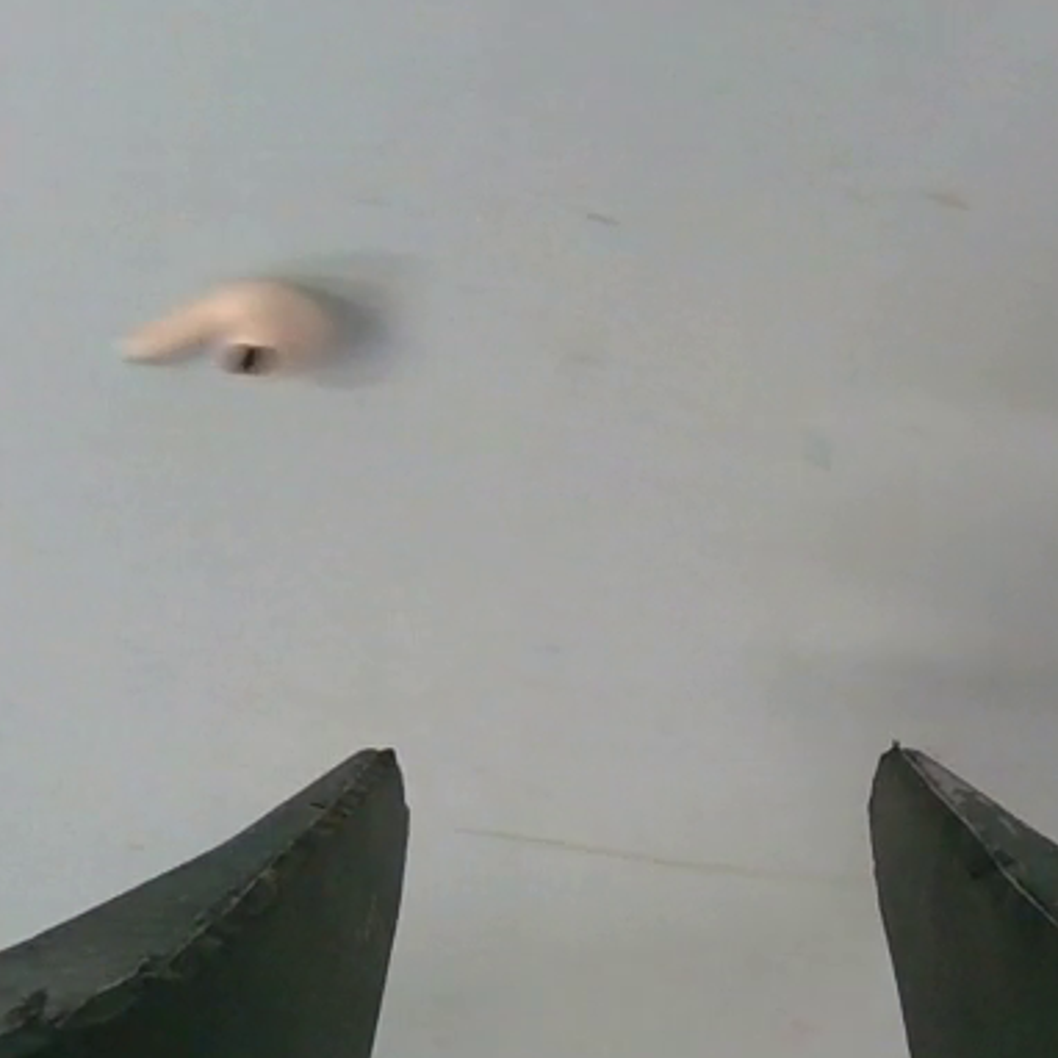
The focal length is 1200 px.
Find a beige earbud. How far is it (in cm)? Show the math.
Pixel: (261, 325)
Edge pixels: (142, 328), (333, 328)
Size in pixels = 333 - 142 = 191 px
Actual size: about 3.1 cm
Distance from the camera = focal length * actual size / size in pixels = 1200 * 3.1 / 191 = 19.5 cm
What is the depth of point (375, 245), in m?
0.195
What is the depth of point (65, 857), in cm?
22.7
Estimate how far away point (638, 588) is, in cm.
22.3
